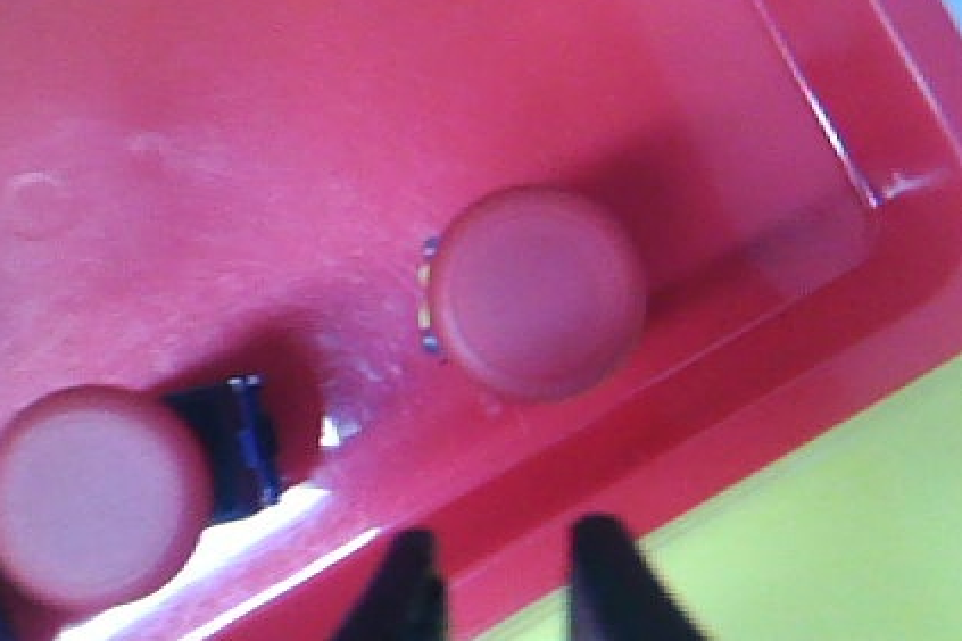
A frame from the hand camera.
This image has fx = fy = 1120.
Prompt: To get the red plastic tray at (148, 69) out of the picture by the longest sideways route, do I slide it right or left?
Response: right

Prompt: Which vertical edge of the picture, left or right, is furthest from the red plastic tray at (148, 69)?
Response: right

